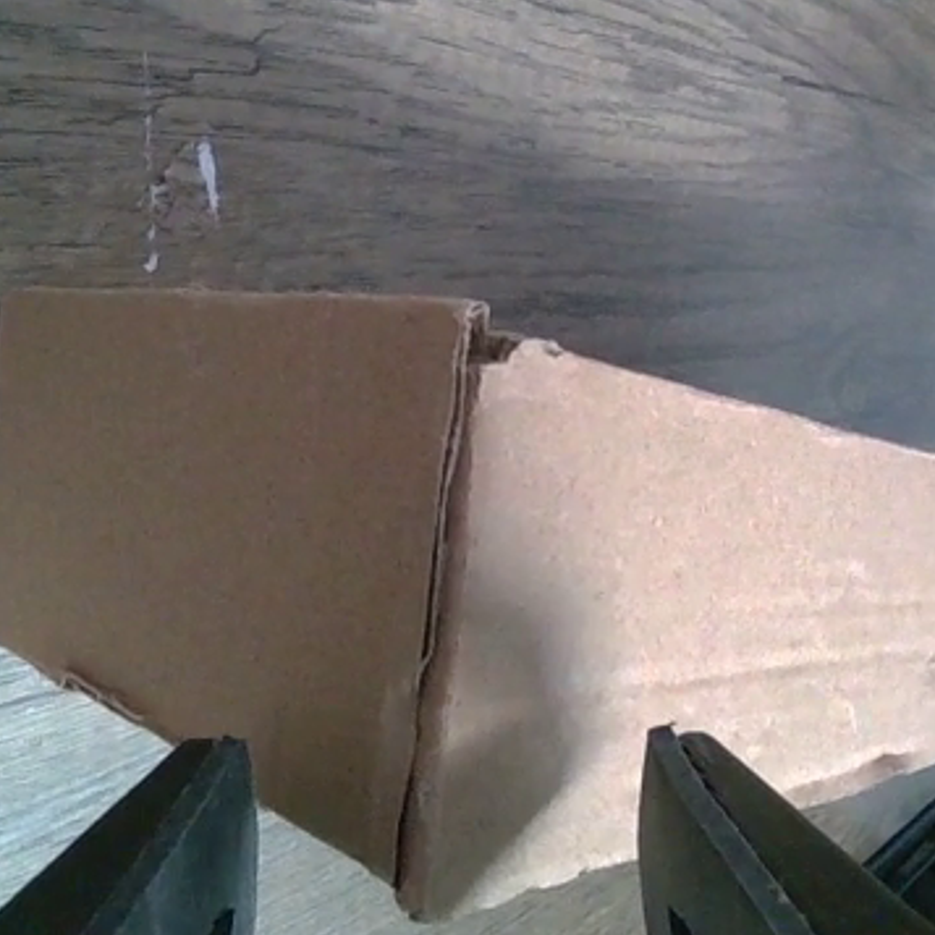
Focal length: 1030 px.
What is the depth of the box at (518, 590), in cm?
9.3
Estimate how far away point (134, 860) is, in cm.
6.7
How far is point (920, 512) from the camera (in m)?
0.162
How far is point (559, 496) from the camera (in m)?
0.096
